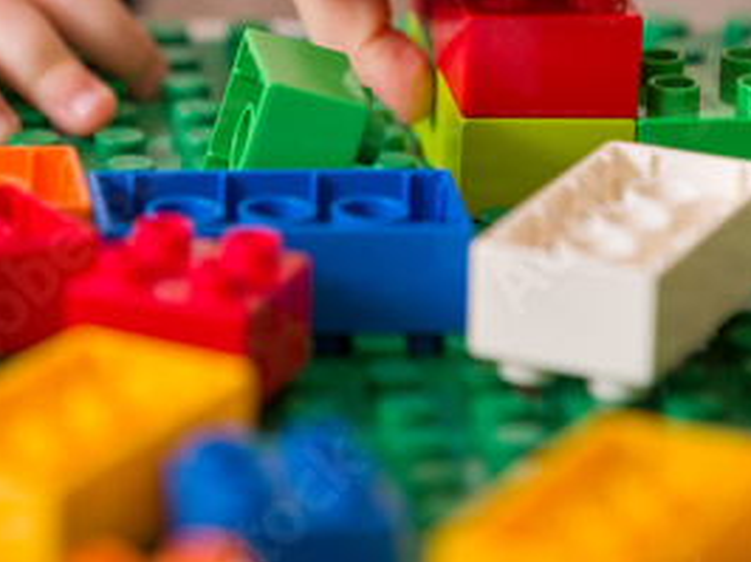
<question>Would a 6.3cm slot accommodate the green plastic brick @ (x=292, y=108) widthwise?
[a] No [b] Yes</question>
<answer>b</answer>
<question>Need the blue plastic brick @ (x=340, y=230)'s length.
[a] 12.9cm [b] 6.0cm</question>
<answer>b</answer>
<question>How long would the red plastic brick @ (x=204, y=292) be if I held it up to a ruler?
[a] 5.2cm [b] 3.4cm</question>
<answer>b</answer>
